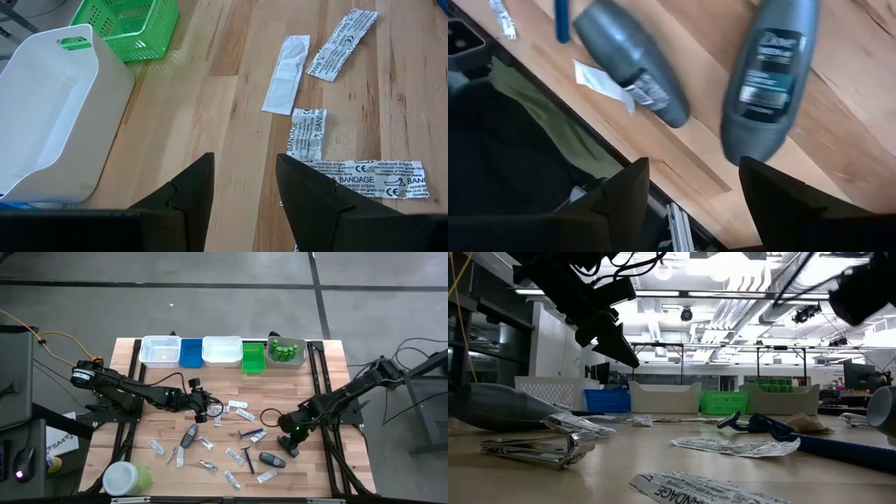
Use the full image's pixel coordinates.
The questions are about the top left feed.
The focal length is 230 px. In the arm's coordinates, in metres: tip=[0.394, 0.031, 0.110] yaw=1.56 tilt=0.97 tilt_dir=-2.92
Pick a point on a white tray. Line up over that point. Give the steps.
White tray: pixel (48, 120)
Spot straight below the gripper: (275, 211)
Error right in the picture ~ -0.304 m
Error up in the picture ~ 0.143 m
Picture right, in the arm's axes = (cos(yaw), sin(yaw)) = (cos(1.56), sin(1.56)) = (0.011, 1.000)
Picture up, in the arm's axes = (-sin(yaw), cos(yaw)) = (-1.000, 0.011)
Move = error right * picture right + error up * picture up = -0.304 * (0.011, 1.000) + 0.143 * (-1.000, 0.011) = (-0.146, -0.302) m
Target = tip + move = (0.394, 0.031) + (-0.146, -0.302) = (0.248, -0.271) m
Distance to move = sqrt((-0.146)**2 + (-0.302)**2) = 0.335 m
Lined up before the move (within 0.02 m)? 0.335 >= 0.02, so no
